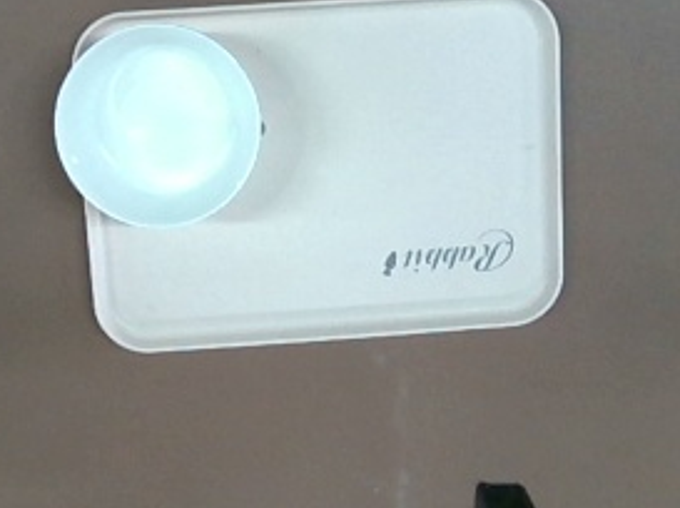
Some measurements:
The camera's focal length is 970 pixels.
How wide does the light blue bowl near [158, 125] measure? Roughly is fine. 120 millimeters
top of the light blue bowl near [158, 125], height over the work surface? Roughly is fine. 44 millimeters
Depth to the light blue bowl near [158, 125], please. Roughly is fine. 595 millimeters
